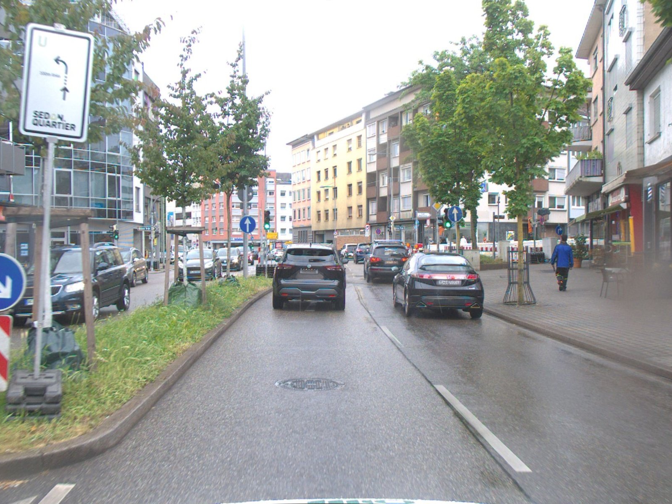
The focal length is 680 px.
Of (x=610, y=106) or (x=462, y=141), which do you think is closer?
(x=462, y=141)

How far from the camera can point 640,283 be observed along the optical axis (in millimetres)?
17867

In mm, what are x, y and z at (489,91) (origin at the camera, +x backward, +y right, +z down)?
(-17391, 3933, -3912)

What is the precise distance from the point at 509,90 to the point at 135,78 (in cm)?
1225

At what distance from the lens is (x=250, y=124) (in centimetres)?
1964

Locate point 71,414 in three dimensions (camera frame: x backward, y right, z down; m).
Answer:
(-5.30, -2.08, 1.21)

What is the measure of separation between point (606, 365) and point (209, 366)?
5363 mm

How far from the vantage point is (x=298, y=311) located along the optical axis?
16.6 m

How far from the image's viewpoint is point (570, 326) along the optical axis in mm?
12810

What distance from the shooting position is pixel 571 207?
74518mm

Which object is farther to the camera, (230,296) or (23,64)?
(230,296)

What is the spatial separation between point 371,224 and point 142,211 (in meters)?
27.0

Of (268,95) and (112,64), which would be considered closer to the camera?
(112,64)

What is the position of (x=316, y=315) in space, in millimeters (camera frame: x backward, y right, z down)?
(-15564, -448, 1391)

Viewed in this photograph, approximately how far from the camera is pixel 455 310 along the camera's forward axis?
14.9 m

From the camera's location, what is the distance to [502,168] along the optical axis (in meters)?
17.8

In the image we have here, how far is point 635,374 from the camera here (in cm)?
852

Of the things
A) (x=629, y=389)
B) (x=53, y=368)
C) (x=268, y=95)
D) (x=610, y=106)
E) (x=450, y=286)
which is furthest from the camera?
(x=610, y=106)

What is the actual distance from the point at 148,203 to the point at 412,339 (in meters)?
50.9

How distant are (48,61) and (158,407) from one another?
3022mm

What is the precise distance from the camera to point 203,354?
9283 millimetres

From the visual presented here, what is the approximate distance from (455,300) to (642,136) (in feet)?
46.6

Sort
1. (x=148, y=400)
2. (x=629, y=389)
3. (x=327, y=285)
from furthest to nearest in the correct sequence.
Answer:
1. (x=327, y=285)
2. (x=629, y=389)
3. (x=148, y=400)
